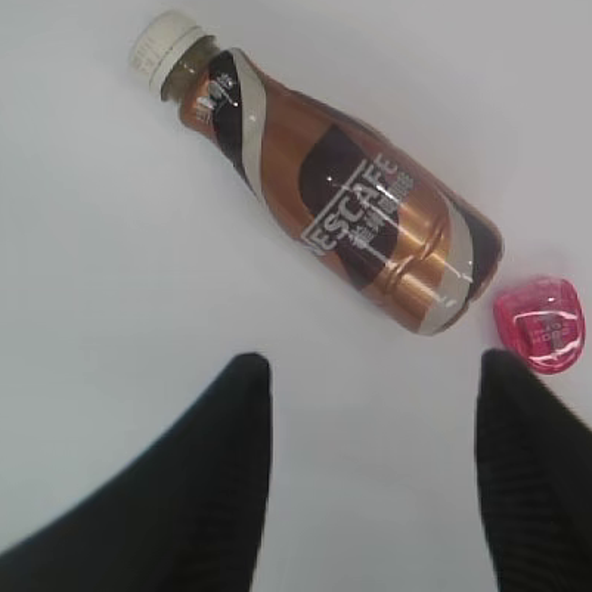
What would a ruler say the coffee bottle at (x=347, y=194) is, lengthwise in millimetres? No need to be exact.
164 millimetres
Quick one: is the coffee bottle at (x=347, y=194) under 100 millimetres wide? Answer yes or no.
Yes
the pink pencil sharpener at (x=541, y=318) how wide
Report lengths in millimetres. No need to be exact.
38 millimetres
